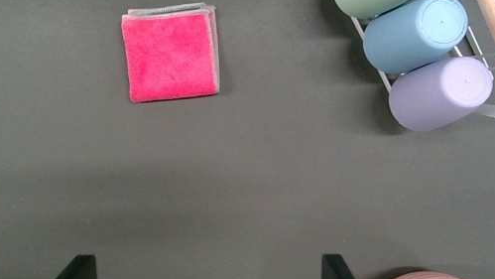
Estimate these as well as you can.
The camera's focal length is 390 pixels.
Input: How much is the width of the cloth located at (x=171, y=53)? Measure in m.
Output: 0.123 m
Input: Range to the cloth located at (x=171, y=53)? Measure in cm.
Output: 50.6 cm
